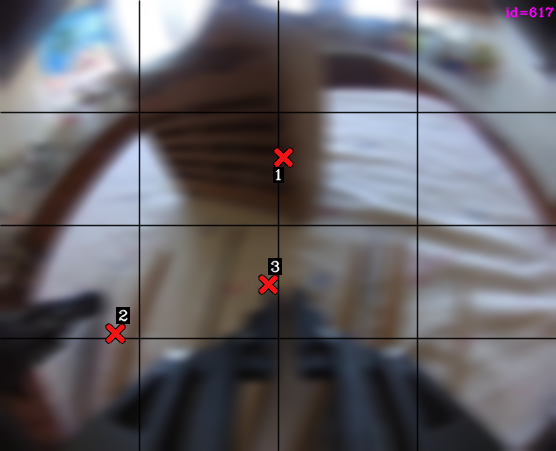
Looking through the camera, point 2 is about 12.3cm away.
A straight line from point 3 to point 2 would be 13.8cm long.
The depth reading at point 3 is 13.6cm.
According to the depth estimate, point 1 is 12.0cm from the camera.
